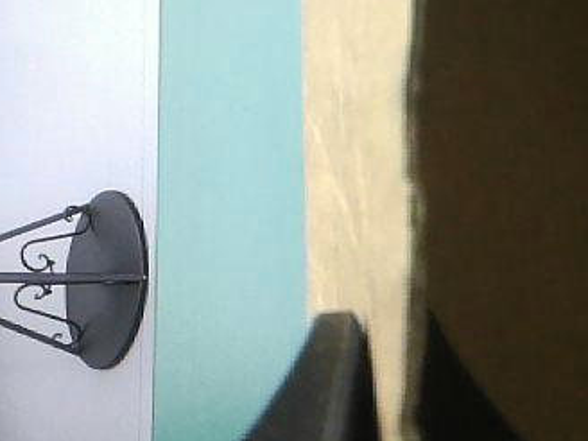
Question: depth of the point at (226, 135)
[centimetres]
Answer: 57.0

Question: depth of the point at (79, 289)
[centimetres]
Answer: 345.1

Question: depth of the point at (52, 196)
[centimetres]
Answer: 344.1

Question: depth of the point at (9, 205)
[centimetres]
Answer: 372.1

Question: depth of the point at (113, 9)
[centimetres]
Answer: 321.5

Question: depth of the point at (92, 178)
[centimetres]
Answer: 323.3

